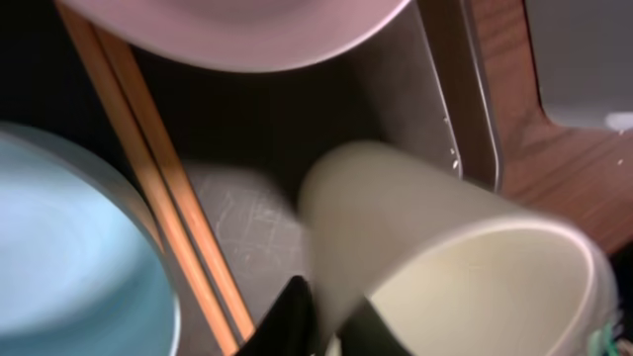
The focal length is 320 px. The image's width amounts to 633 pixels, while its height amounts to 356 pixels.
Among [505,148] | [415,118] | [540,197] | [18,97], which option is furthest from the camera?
[540,197]

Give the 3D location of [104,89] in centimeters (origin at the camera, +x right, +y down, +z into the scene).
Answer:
(-7.5, -3.1, 11.1)

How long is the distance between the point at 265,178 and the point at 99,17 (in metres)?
0.08

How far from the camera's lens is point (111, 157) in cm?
11.8

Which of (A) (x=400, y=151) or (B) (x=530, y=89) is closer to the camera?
(A) (x=400, y=151)

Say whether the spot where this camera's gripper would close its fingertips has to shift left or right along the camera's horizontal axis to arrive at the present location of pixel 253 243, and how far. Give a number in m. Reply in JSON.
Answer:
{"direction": "left", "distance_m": 0.030}

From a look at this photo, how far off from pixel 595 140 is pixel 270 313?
0.24 meters

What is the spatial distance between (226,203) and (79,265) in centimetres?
6.1

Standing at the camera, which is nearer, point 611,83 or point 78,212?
point 78,212

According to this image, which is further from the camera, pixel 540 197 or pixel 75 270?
pixel 540 197

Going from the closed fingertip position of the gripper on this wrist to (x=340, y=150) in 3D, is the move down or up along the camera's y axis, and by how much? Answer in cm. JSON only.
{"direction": "up", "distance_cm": 4.7}

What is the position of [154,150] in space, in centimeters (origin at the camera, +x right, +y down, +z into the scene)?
(-6.3, -1.1, 12.2)

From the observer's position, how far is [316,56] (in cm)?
8.3

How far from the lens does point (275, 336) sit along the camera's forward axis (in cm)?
6.4

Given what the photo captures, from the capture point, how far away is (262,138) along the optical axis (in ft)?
0.44

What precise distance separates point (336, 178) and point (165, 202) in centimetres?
6.9

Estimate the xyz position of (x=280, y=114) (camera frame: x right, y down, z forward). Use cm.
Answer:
(-1.6, -2.7, 13.4)

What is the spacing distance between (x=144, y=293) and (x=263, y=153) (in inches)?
2.97

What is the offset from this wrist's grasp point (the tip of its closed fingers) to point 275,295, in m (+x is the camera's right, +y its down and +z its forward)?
(-0.021, 0.025, 0.067)

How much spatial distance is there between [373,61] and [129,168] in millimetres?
108

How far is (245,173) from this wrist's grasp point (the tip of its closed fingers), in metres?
0.06

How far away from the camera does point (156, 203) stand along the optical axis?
0.418 feet

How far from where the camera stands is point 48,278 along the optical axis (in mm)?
124

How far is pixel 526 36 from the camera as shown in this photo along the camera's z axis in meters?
0.16

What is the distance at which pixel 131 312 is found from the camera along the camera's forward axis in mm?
133

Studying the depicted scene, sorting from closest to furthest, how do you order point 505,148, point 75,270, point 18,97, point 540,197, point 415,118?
point 18,97
point 75,270
point 415,118
point 505,148
point 540,197

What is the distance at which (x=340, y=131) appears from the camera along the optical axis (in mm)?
145
